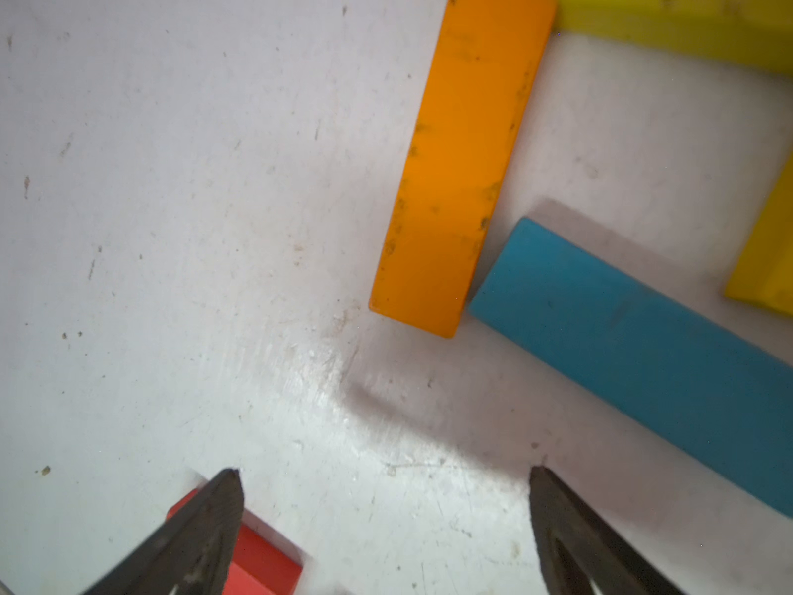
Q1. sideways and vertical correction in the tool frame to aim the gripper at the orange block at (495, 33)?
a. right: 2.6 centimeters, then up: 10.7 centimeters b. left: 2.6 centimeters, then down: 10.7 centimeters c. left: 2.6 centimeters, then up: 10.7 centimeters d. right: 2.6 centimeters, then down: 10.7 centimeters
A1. a.

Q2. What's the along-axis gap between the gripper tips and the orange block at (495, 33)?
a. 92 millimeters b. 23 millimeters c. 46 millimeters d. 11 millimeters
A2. c.

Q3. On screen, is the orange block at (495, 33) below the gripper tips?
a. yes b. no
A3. b.

